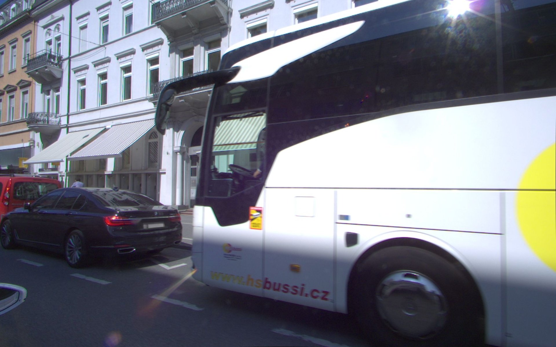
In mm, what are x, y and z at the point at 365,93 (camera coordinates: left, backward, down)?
(-835, -2725, -785)

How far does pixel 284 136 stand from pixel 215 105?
45.6 inches

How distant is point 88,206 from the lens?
5.54 meters

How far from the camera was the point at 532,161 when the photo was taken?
217cm

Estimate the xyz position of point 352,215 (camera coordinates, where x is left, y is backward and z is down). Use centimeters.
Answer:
(-72, -276, 34)

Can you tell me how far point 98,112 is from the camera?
1859 centimetres

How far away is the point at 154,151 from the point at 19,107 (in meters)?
16.8

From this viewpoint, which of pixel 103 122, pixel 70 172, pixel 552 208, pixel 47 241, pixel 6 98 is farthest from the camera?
pixel 6 98

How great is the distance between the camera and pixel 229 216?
3.43 meters

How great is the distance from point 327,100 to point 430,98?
90 centimetres

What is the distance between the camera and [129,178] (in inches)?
708

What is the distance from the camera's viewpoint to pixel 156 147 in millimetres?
16980

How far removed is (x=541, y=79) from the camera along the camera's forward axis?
2124 mm

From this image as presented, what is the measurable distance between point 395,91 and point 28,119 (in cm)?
2975

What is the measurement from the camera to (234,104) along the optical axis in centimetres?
337

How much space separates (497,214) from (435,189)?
47cm

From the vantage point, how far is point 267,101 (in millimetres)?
3192

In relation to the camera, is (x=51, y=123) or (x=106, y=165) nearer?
(x=106, y=165)

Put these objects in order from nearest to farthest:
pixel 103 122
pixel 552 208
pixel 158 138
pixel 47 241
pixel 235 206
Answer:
pixel 552 208, pixel 235 206, pixel 47 241, pixel 158 138, pixel 103 122

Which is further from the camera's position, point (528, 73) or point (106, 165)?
point (106, 165)

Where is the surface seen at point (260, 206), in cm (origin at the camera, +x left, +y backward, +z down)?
(21, -325, 30)

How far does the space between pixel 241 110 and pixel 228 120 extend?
0.39 metres

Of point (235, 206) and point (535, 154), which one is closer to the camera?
point (535, 154)
